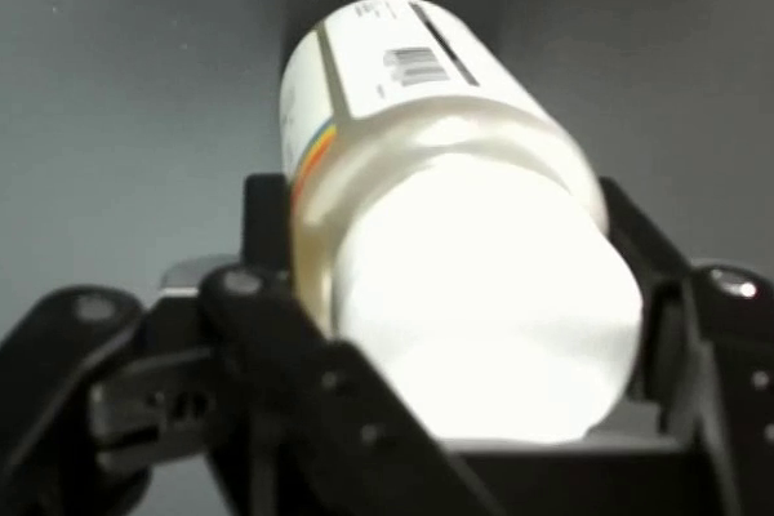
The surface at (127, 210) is 0.000 m above the table.
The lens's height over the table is 0.216 m.
